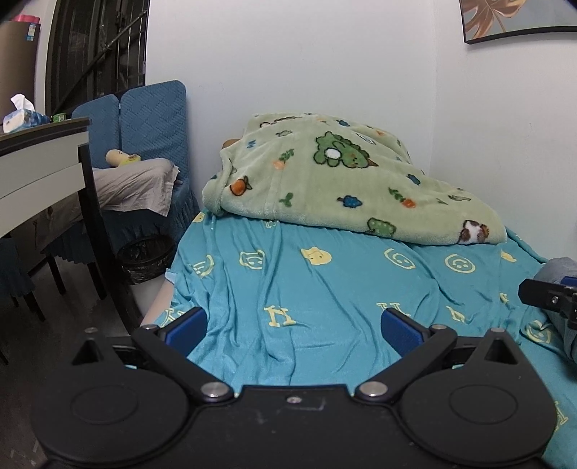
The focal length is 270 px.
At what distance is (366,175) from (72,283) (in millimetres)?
1428

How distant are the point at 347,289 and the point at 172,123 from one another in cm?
105.7

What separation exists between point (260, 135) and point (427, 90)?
91.3 cm

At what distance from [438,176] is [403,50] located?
673 mm

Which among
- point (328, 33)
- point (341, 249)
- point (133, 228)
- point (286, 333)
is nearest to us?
point (286, 333)

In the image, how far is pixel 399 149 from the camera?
1055 millimetres

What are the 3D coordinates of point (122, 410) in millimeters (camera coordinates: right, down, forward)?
(-40, 38, 44)

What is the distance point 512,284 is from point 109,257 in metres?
1.042

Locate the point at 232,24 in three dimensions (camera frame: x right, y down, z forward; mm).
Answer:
(-285, -1015, 886)

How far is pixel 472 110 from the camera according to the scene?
2.733ft

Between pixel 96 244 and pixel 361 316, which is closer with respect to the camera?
pixel 361 316

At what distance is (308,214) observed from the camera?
25.20 inches

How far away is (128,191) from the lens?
2.459 ft

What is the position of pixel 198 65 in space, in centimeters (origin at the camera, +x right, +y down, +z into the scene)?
(-44.4, -83.3, 96.6)

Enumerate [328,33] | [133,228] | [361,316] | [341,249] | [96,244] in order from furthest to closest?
[328,33], [133,228], [96,244], [341,249], [361,316]

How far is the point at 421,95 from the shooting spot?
107.7 cm

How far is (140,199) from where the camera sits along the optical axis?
2.506 feet

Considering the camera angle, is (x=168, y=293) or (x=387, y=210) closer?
(x=168, y=293)

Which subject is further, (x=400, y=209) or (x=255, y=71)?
(x=255, y=71)

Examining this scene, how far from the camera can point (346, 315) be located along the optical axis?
14.97 inches

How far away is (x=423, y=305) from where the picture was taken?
0.395 metres

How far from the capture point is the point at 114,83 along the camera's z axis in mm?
1017

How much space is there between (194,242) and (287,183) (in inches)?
10.87
